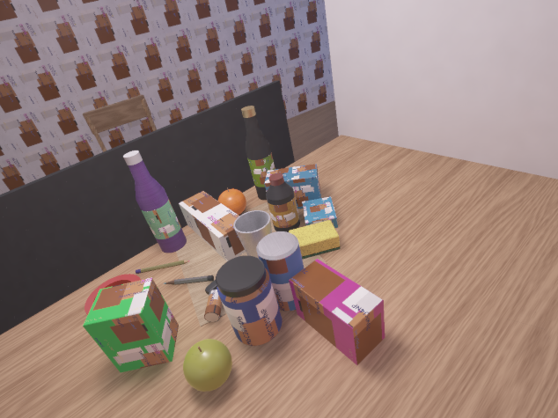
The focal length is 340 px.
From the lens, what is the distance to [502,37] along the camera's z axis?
66.1 cm

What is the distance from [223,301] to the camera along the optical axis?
47.4 centimetres

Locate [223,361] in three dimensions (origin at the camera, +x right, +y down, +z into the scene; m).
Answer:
(-0.075, 0.205, 0.456)

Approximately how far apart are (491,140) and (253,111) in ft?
1.785

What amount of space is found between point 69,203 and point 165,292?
0.473 metres

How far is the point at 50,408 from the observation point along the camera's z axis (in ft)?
1.643

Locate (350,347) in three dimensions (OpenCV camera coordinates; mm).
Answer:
(95, 183, 450)

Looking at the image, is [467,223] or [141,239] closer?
[467,223]

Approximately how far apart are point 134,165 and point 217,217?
7.54 inches

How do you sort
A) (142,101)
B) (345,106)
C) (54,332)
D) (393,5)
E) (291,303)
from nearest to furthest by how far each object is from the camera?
(291,303)
(54,332)
(393,5)
(345,106)
(142,101)

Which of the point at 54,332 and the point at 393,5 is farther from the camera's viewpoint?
the point at 393,5

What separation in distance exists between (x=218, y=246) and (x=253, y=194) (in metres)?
0.248

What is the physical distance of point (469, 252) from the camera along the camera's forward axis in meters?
0.592

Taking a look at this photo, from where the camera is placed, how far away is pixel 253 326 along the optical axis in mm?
489

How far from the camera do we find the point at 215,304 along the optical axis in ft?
1.881

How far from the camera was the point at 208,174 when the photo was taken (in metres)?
1.175

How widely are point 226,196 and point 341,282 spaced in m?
0.402

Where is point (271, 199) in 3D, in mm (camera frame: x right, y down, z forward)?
(-16, -20, 695)

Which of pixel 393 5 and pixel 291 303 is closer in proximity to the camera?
pixel 291 303

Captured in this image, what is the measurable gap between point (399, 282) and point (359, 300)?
0.150 meters

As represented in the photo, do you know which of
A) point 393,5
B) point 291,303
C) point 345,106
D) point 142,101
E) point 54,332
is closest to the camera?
point 291,303

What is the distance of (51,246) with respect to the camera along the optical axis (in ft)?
3.040

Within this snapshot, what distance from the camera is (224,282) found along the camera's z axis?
47.0 cm
